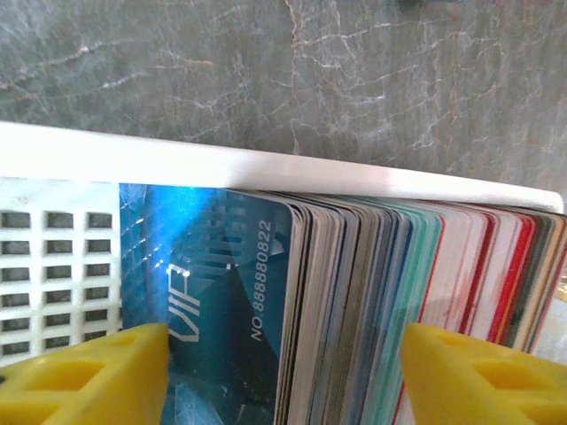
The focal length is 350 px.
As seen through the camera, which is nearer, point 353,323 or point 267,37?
point 353,323

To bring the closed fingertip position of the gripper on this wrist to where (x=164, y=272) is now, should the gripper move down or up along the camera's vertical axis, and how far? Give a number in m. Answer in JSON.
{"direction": "up", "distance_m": 0.019}

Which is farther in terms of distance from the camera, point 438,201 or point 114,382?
point 438,201

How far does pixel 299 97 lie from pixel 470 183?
66 millimetres

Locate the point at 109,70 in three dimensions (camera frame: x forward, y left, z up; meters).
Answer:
(0.091, 0.047, 0.037)

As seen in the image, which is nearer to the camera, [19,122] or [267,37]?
[19,122]

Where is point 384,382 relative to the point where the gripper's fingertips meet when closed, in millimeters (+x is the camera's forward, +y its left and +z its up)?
(10, -29, -17)

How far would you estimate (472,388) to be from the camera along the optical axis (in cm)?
6.0

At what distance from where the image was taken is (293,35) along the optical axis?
4.52 inches

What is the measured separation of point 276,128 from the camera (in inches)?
4.76

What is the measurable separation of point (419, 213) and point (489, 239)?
0.125ft

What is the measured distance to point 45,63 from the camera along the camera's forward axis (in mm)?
84

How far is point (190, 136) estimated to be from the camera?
107mm

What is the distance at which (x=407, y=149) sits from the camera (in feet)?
0.518

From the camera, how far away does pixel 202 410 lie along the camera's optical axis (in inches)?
3.43

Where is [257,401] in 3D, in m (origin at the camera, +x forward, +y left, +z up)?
(0.081, 0.007, -0.045)

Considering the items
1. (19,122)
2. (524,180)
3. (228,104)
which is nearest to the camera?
(19,122)

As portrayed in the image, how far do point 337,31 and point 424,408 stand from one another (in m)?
0.118

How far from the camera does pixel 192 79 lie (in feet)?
0.336

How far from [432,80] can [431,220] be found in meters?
0.088

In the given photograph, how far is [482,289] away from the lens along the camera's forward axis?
12.0cm

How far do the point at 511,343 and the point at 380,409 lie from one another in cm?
8.0

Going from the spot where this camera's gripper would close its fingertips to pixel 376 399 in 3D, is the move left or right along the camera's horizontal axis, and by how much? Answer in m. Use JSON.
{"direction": "right", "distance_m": 0.027}

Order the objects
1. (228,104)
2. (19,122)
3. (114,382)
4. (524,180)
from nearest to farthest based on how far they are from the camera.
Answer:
(114,382) → (19,122) → (228,104) → (524,180)

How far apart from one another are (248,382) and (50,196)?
0.069 metres

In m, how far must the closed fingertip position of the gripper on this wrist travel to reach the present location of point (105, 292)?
0.057

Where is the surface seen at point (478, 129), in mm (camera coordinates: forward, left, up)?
(182, -101, 42)
